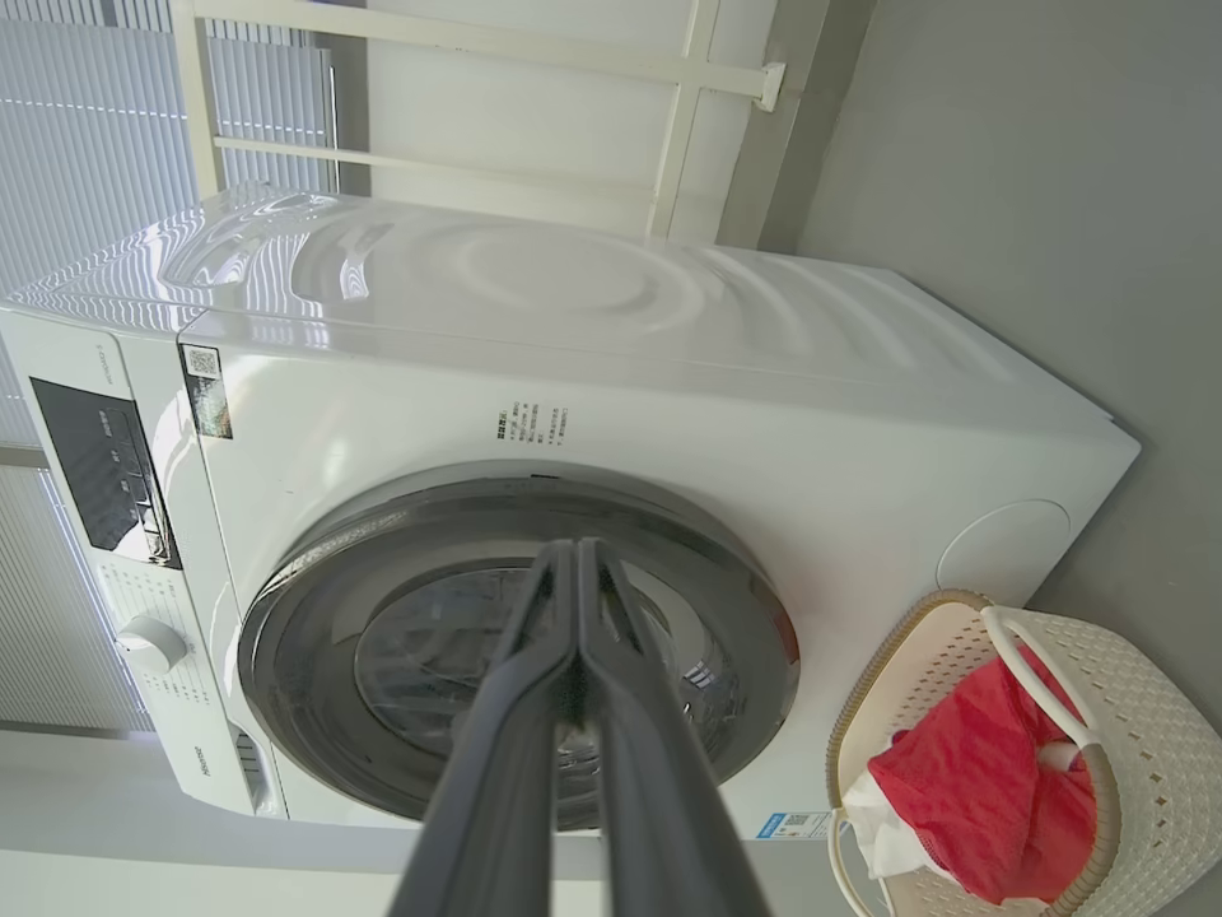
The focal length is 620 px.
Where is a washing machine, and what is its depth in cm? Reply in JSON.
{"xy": [368, 392], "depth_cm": 41.1}
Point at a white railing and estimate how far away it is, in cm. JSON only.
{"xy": [685, 68], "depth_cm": 107.6}
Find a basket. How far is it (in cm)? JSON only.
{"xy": [1165, 774], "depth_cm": 34.3}
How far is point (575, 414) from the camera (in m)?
0.422
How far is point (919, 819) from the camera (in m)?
0.472
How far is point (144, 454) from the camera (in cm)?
43.7
